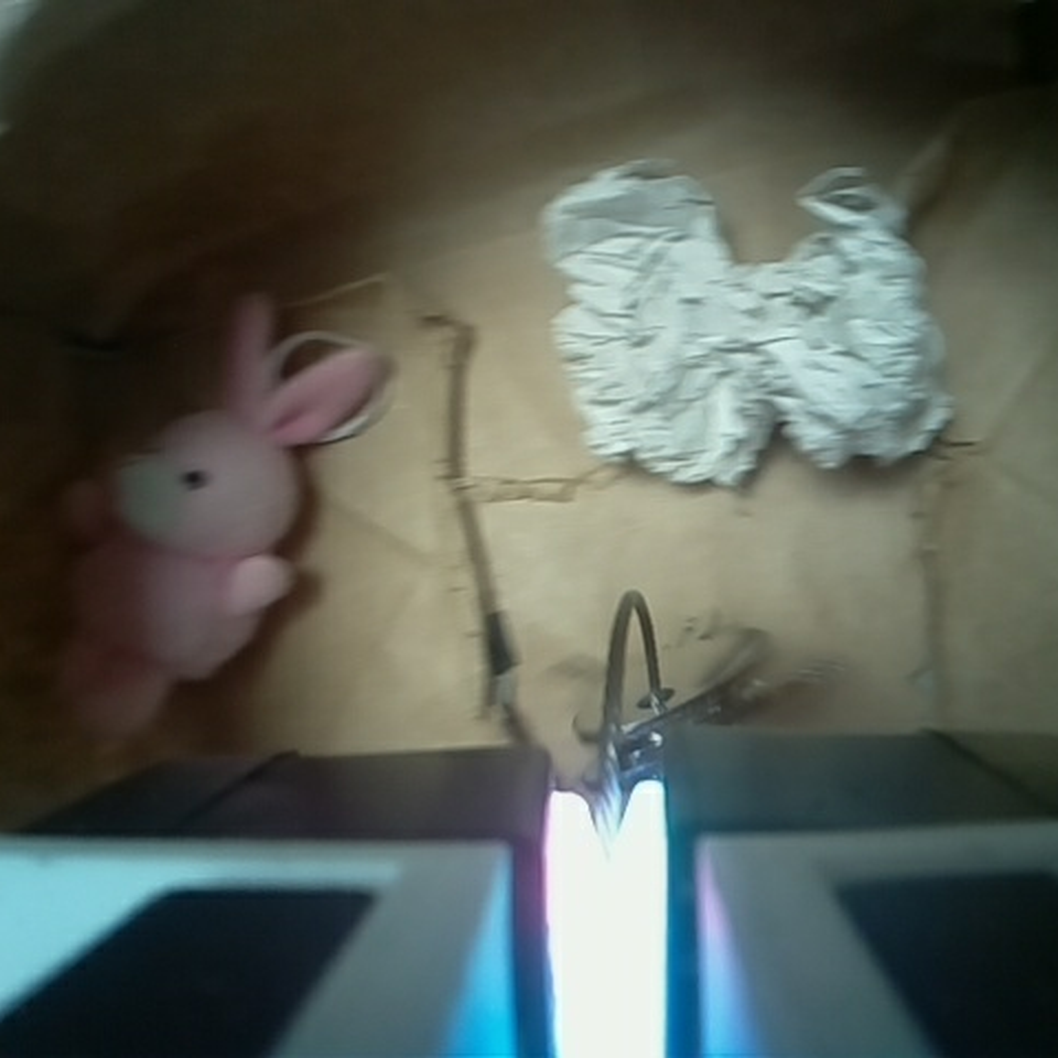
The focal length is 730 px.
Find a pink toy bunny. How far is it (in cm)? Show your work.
Pixel: (177, 583)
Opposite edges: (62, 672), (355, 348)
Apparent size = √((355 - 62)² + (672 - 348)²) = 437 px
Physical size ≈ 10.3 cm
Depth = focal length · physical size / apparent size = 730 · 10.3 / 437 = 17.2 cm
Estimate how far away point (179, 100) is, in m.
0.131
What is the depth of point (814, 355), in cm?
12.3
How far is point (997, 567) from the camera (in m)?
0.156
